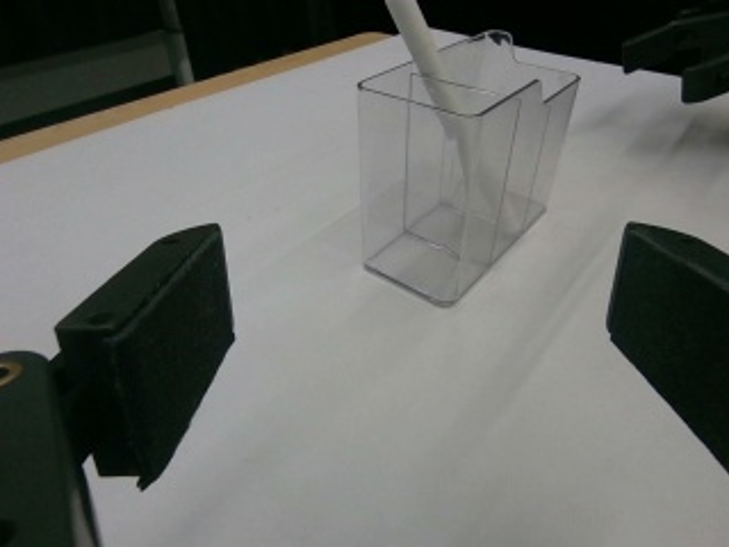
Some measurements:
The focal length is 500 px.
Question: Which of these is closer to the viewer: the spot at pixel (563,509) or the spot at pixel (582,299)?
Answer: Closer: the spot at pixel (563,509)

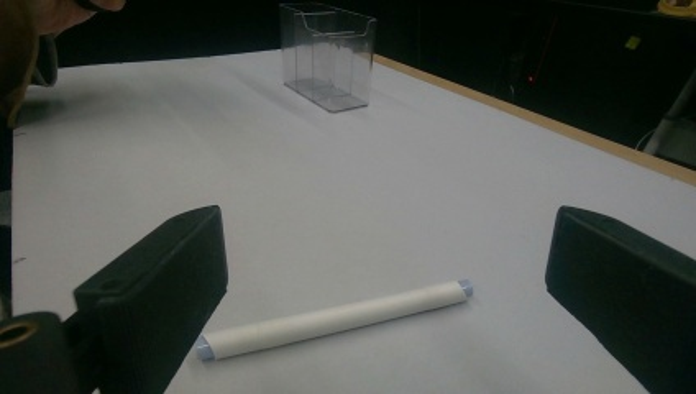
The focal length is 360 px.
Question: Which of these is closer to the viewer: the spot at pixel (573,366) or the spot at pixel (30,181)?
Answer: Closer: the spot at pixel (573,366)

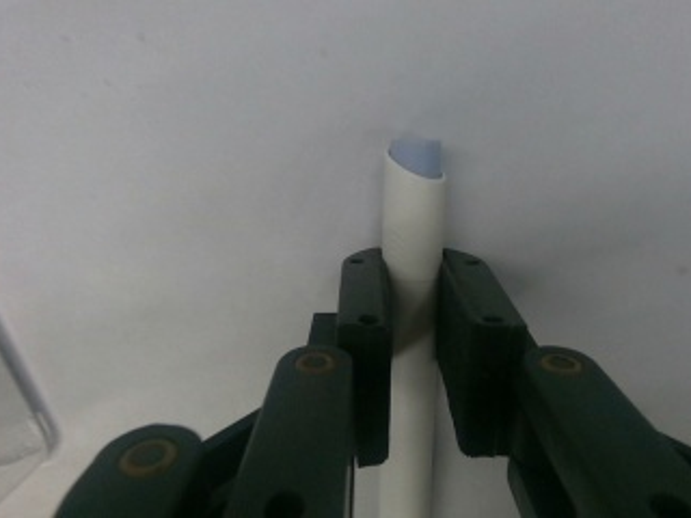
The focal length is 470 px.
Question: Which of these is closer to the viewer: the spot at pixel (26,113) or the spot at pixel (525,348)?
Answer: Closer: the spot at pixel (525,348)

